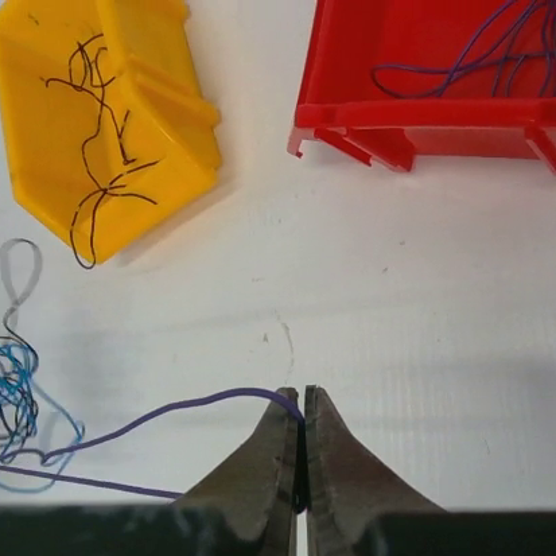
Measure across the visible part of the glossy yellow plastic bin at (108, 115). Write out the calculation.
Physical size ≈ 14.2 cm
Edge pixels: (5, 140), (212, 106)
Size in the image = √((212 - 5)² + (140 - 106)²) = 210 px
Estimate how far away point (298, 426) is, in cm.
11.2
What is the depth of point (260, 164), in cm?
36.1
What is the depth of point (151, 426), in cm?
40.4
